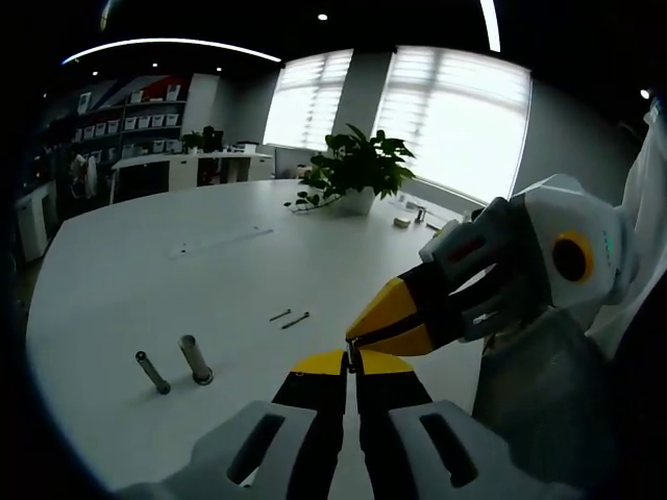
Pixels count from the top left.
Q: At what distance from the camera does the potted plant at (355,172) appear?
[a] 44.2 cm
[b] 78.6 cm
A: b
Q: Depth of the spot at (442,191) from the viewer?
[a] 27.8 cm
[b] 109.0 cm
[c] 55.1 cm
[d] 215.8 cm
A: d
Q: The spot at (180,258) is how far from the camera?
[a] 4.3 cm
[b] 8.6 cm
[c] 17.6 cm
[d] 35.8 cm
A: d
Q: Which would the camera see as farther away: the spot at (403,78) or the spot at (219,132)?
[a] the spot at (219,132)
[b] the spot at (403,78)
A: a
